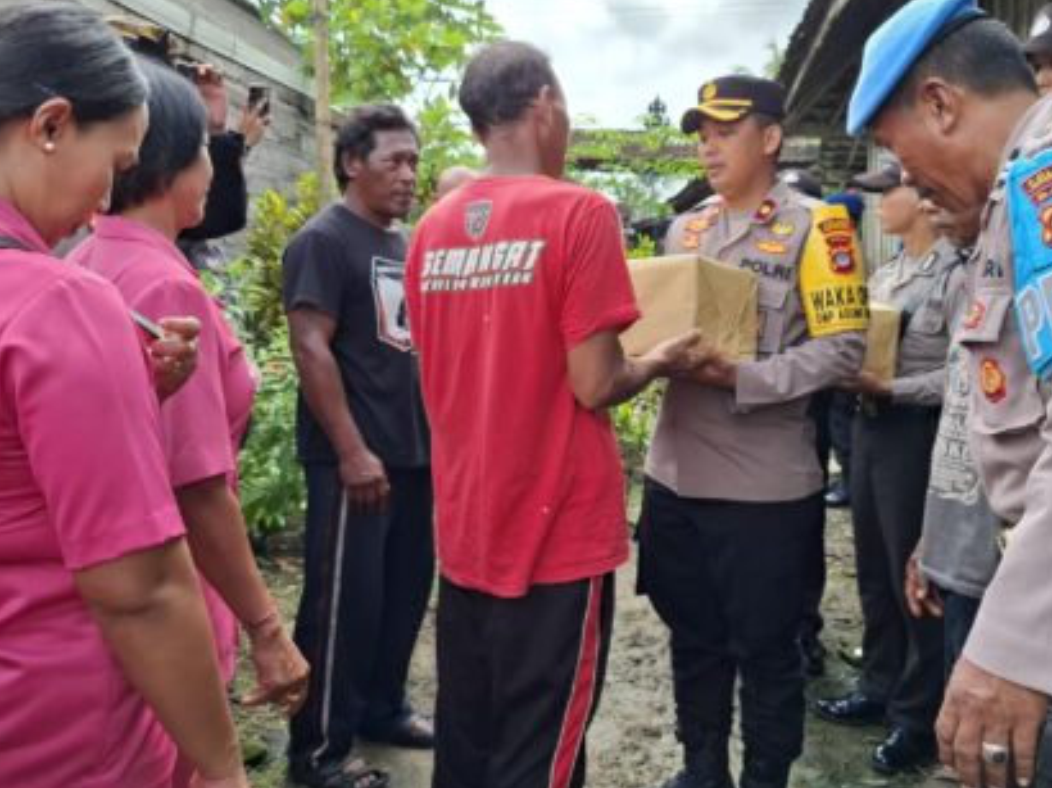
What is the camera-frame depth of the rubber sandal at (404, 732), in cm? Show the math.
Opposite edges: (368, 731), (434, 737)
Physical size across the line of sight ≈ 23.8 cm
Size in the image = sqrt((434 - 368)^2 + (737 - 731)^2) = 66 px
Focal length ≈ 970 px
Depth = focal length * physical size / size in the image = 970 * 23.8 / 66 = 349.8 cm
